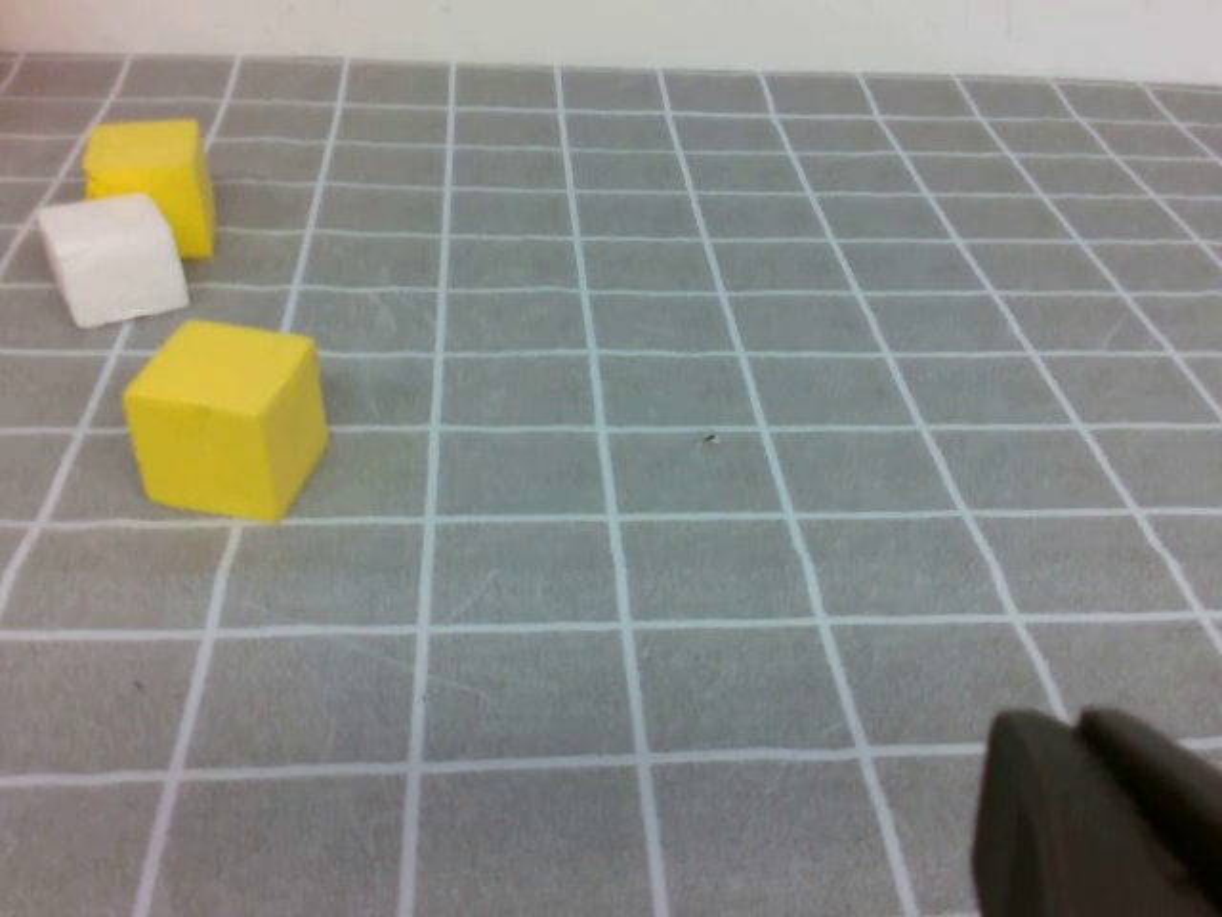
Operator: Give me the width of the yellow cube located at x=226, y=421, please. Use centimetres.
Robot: About 5.4 cm.
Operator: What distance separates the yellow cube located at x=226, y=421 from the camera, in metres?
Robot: I'd say 0.281 m.
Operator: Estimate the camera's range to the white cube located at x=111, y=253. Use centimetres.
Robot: 35.9 cm, roughly.
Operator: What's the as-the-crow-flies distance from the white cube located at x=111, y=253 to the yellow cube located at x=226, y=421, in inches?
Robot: The distance is about 4.5 in.
